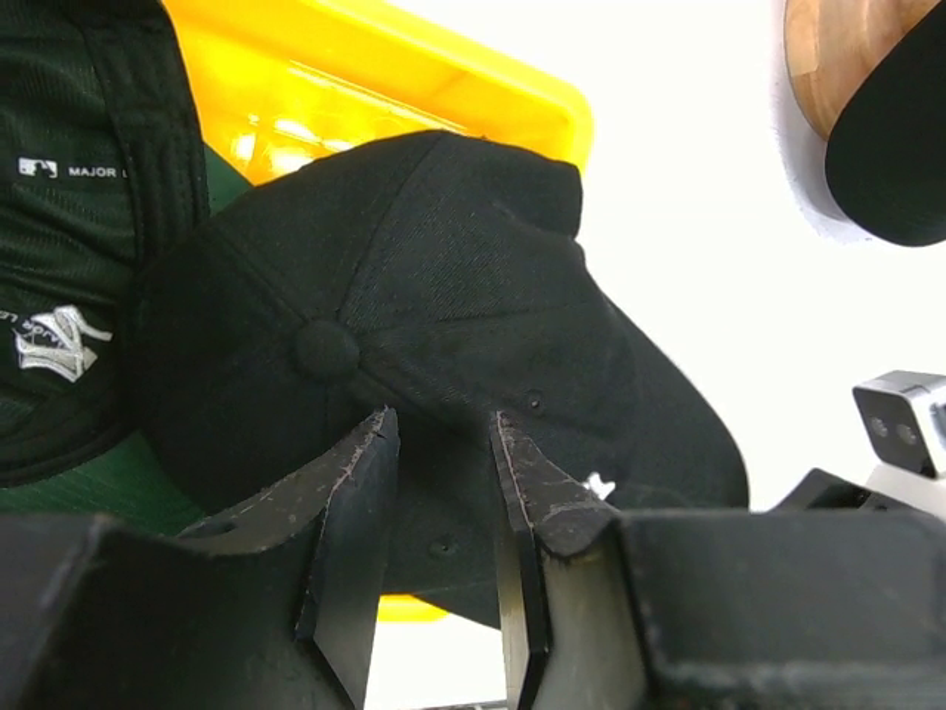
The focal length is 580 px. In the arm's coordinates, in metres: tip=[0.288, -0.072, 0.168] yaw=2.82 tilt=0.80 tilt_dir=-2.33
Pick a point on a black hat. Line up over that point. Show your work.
Black hat: pixel (405, 274)
Going straight down, the gripper lands at: (427, 415)
Gap right in the picture ~ -0.002 m
Gap up in the picture ~ 0.037 m
Picture right, in the arm's axes = (cos(yaw), sin(yaw)) = (cos(2.82), sin(2.82)) = (-0.949, 0.316)
Picture up, in the arm's axes = (-sin(yaw), cos(yaw)) = (-0.316, -0.949)
Move = gap right * picture right + gap up * picture up = -0.002 * (-0.949, 0.316) + 0.037 * (-0.316, -0.949) = (-0.010, -0.036) m
Goal = tip + move = (0.288, -0.072) + (-0.010, -0.036) = (0.278, -0.108) m
Length of the move = sqrt((-0.010)**2 + (-0.036)**2) = 0.037 m
Lined up to begin with (within 0.02 m)? 0.037 >= 0.02, so no
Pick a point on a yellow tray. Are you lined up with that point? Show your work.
Yellow tray: pixel (297, 80)
Going straight down, the gripper lands at: (427, 415)
Gap right in the picture ~ -0.012 m
Gap up in the picture ~ 0.120 m
Picture right, in the arm's axes = (cos(yaw), sin(yaw)) = (cos(2.82), sin(2.82)) = (-0.949, 0.316)
Picture up, in the arm's axes = (-sin(yaw), cos(yaw)) = (-0.316, -0.949)
Move = gap right * picture right + gap up * picture up = -0.012 * (-0.949, 0.316) + 0.120 * (-0.316, -0.949) = (-0.027, -0.118) m
Goal = tip + move = (0.288, -0.072) + (-0.027, -0.118) = (0.261, -0.190) m
Length of the move = sqrt((-0.027)**2 + (-0.118)**2) = 0.121 m
Lined up (within 0.02 m)? 0.121 >= 0.02, so no
